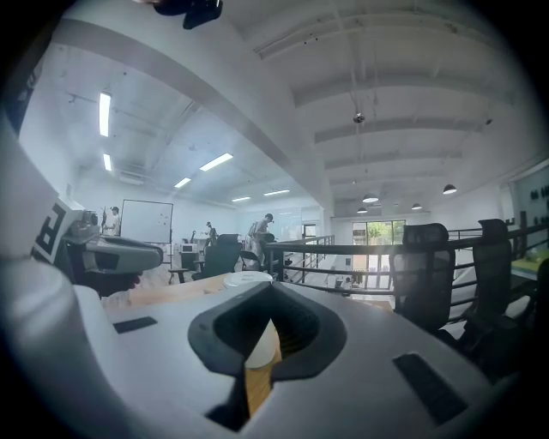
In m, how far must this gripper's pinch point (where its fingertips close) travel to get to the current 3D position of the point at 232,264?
1.51

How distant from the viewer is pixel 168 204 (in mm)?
2428

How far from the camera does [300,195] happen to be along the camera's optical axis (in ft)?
17.59

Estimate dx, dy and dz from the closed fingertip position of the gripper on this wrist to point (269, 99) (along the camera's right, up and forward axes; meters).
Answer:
(-0.059, 1.590, 1.270)

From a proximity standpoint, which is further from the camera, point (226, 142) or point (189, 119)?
point (226, 142)

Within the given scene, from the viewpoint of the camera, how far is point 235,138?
3.04 m

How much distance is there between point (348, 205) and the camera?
5311mm

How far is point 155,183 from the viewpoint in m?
4.26

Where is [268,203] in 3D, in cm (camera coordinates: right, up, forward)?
(-31.7, 61.8, 607.7)

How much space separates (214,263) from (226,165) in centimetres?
386.9

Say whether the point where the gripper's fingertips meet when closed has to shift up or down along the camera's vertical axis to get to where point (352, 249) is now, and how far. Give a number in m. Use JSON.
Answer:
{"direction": "down", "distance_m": 0.222}

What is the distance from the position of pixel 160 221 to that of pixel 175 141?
213.2 cm

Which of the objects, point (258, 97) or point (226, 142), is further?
point (226, 142)

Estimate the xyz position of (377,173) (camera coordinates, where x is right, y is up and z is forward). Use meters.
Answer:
(3.953, 1.673, 4.167)

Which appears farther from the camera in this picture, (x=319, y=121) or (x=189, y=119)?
(x=319, y=121)

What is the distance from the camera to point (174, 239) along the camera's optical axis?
4.80m

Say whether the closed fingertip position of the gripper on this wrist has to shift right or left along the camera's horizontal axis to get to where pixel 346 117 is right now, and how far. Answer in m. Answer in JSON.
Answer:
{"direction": "right", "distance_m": 1.607}

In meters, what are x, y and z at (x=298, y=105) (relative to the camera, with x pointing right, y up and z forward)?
(0.453, 2.089, 2.002)

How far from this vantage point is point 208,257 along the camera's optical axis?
1554 mm

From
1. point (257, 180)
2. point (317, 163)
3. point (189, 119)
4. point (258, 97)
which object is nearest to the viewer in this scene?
point (258, 97)

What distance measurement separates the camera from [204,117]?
7.090 ft

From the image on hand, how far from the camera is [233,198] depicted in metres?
6.63

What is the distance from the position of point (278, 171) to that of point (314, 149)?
1894 millimetres

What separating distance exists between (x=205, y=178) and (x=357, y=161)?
581.7 cm

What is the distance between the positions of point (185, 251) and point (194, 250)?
0.24 m

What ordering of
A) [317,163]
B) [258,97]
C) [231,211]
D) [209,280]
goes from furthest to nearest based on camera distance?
[231,211], [317,163], [258,97], [209,280]

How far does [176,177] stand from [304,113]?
5187 mm
